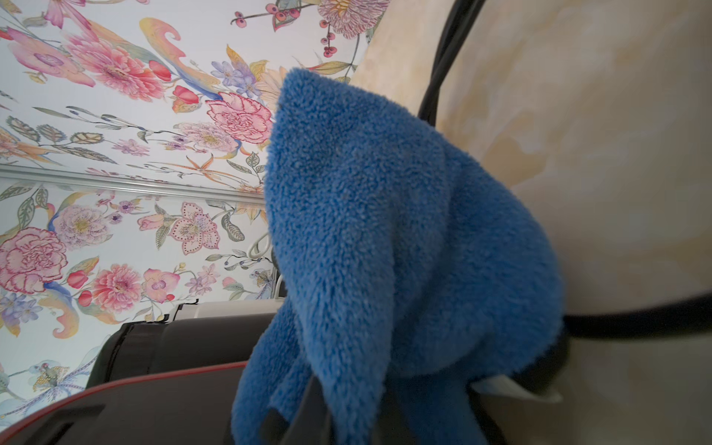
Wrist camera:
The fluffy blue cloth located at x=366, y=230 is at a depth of seven centimetres.
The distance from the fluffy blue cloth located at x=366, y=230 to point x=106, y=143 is eighty centimetres.
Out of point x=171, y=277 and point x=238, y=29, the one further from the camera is point x=171, y=277.
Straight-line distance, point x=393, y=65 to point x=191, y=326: thirty-two centimetres.
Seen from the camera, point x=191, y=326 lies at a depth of twenty-six centimetres.
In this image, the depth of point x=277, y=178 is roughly eight centimetres.
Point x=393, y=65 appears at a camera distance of twenty-three centimetres.
